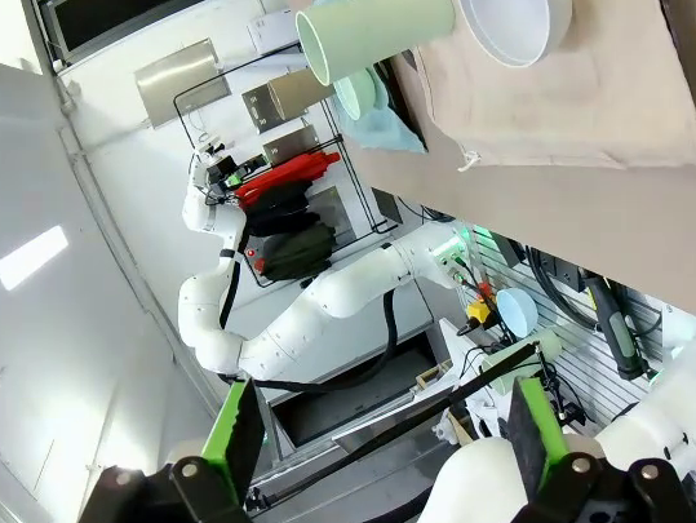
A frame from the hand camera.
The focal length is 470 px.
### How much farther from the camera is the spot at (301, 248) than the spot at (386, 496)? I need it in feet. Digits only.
3.4

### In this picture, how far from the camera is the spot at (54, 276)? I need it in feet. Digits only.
8.6

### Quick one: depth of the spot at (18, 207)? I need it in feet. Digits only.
7.8

